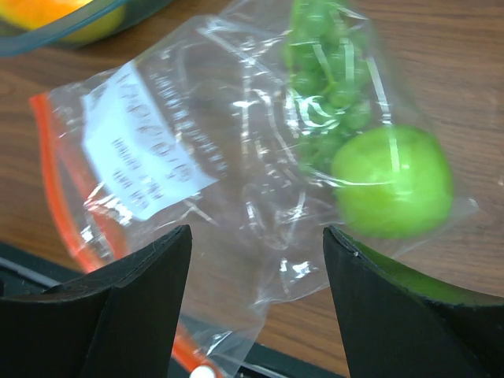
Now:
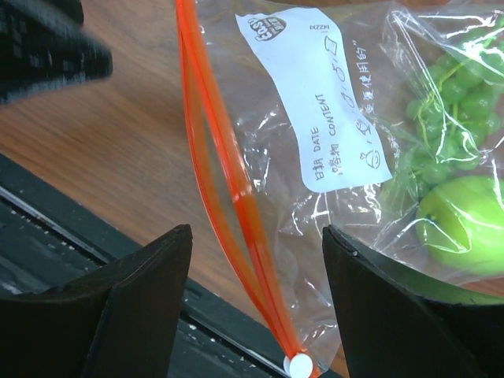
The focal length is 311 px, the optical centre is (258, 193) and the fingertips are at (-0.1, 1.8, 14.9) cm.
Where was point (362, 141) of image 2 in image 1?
[163, 163]
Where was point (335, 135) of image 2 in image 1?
[138, 168]
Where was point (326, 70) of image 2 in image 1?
[122, 115]
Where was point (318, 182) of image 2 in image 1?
[145, 210]
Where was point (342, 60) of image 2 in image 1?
[145, 96]
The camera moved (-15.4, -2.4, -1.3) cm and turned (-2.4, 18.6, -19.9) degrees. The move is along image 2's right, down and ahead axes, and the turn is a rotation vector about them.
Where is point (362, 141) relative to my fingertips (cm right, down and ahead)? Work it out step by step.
Same point in image 1: (163, 163)
Lens distortion: small
Without the rotation = (163, 163) rotated by (2.4, -18.6, 19.9) degrees = (59, 88)
Shift in x = 59 - 362 = -303 px
Pixels from centre = 59 - 258 = -199 px
Depth = (focal length × move right - pixels from centre × move ahead) / shift = (311 × (-15.4) - (-199) × (-1.3)) / (-303) = (-4789.4 - 258.7) / (-303) = -5048.1 / (-303) = 16.7 cm
Right of the camera = (x - centre x) × depth / focal length = (362 - 258) × 16.7 / 311 = 5.6 cm
Down from the camera = (y - centre y) × depth / focal length = (141 - 193) × 16.7 / 311 = -2.8 cm
From the fingertips = (right, down, depth) - fingertips = (5.6, -2.8, 16.7) - (-0.1, 1.8, 14.9) = (5.7, -4.6, 1.8) cm
If I closed now, would that point be between the fingertips? no
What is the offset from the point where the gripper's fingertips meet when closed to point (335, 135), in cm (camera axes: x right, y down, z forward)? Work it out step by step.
Same point in image 1: (138, 168)
Lens distortion: small
Without the rotation = (138, 168) rotated by (2.4, -18.6, 19.9) degrees = (24, 81)
Shift in x = 24 - 335 = -311 px
Pixels from centre = 24 - 258 = -234 px
Depth = (focal length × move right - pixels from centre × move ahead) / shift = (311 × (-15.4) - (-234) × (-1.3)) / (-311) = (-4789.4 - 304.2) / (-311) = -5093.6 / (-311) = 16.4 cm
Right of the camera = (x - centre x) × depth / focal length = (335 - 258) × 16.4 / 311 = 4.1 cm
Down from the camera = (y - centre y) × depth / focal length = (135 - 193) × 16.4 / 311 = -3.1 cm
From the fingertips = (right, down, depth) - fingertips = (4.1, -3.1, 16.4) - (-0.1, 1.8, 14.9) = (4.2, -4.9, 1.5) cm
If I closed now, would that point be between the fingertips? no
